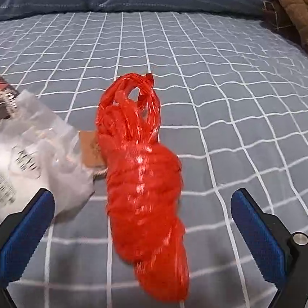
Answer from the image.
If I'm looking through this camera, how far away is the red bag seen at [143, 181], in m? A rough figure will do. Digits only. 0.13
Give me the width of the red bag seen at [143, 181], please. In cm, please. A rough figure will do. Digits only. 5
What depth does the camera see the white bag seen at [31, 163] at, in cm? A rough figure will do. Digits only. 15
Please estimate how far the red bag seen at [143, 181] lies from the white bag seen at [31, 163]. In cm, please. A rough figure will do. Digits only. 8
